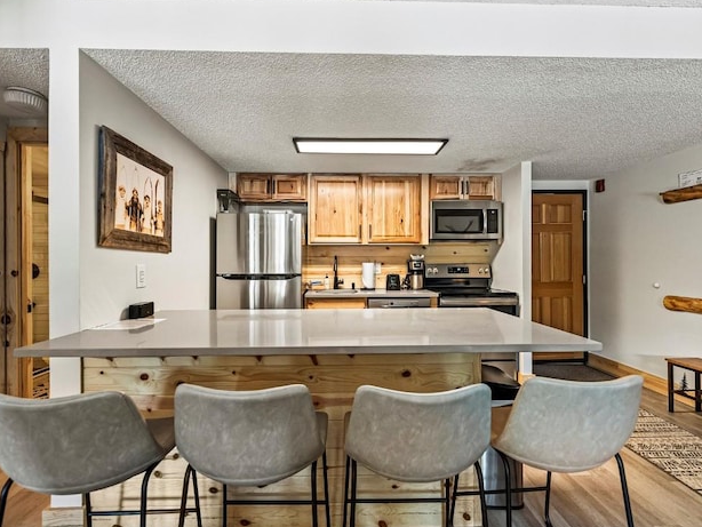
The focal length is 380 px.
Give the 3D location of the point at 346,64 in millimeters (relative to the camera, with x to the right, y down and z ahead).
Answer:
(-21, -977, 1872)

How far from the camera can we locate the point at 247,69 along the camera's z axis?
190 centimetres

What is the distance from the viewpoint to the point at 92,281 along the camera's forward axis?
1799mm

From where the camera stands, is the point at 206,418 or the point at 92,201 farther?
the point at 92,201

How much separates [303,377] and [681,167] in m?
3.91

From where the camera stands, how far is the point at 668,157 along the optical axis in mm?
3636

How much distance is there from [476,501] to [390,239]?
2.72 m

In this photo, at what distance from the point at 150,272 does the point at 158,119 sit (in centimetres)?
102

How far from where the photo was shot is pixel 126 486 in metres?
1.73

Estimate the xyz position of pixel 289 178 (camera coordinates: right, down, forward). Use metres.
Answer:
(-0.67, -0.93, 4.19)

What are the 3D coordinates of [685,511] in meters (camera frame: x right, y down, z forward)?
(1.70, 1.26, 1.99)

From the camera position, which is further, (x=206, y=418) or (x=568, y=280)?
(x=568, y=280)

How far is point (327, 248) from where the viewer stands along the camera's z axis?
14.6 feet

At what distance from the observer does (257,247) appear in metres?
3.56

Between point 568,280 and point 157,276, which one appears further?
point 568,280

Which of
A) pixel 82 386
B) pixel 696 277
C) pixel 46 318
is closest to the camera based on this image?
pixel 82 386

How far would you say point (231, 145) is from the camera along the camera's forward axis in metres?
3.20

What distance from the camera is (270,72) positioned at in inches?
76.2

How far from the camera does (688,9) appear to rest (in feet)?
6.05

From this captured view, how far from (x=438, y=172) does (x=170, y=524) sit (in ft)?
12.1

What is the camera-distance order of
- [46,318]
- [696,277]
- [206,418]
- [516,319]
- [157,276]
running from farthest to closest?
[46,318] → [696,277] → [157,276] → [516,319] → [206,418]

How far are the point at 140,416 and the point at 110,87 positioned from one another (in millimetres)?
1684

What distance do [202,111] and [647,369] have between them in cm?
467
